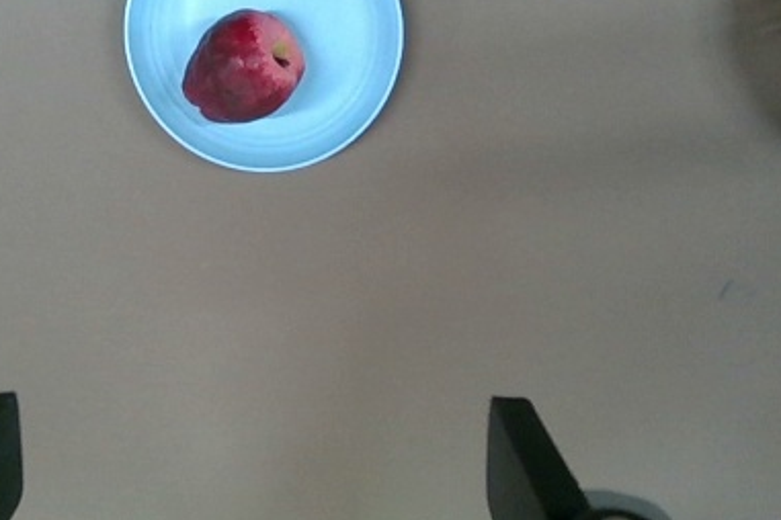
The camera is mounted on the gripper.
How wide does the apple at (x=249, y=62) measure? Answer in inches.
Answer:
3
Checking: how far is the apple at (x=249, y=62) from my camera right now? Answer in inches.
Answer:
21
